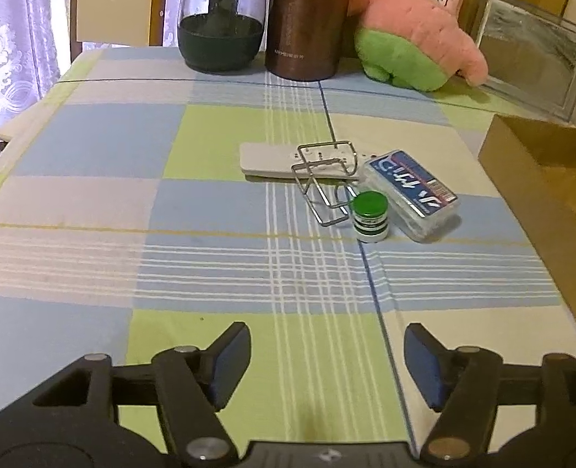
- At which pixel can you see a blue label, and how far away, in inches?
- (412, 194), 13.3 inches
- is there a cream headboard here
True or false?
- False
- Distance between the point at (90, 164) and the point at (77, 316) please
- Approximately 7.1 inches
- Quick one: depth of the point at (276, 101)?
- Approximately 19.8 inches
- Which of the brown canister and the point at (414, 183) is the camera farther from?
- The brown canister
